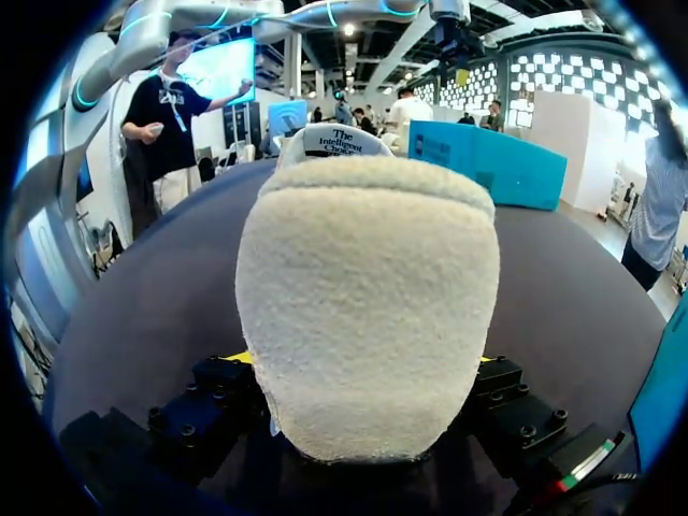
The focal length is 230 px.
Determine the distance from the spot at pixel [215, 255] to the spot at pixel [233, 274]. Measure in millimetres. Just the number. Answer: 57
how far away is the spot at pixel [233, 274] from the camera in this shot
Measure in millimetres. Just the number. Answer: 203
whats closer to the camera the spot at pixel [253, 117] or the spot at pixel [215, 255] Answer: spot at pixel [215, 255]
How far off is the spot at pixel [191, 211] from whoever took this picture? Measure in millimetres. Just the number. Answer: 364
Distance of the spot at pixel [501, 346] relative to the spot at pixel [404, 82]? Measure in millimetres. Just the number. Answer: 7278
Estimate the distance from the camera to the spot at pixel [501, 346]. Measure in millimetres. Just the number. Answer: 134
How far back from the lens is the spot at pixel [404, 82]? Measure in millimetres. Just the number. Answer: 4910
